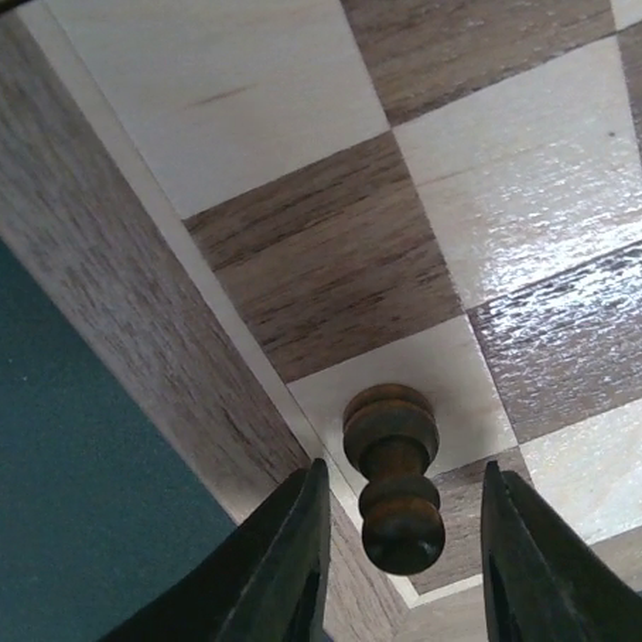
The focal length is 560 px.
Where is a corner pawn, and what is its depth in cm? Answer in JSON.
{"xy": [396, 480], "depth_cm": 7.6}
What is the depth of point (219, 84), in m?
0.067
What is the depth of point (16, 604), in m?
0.139
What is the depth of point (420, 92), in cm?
7.0
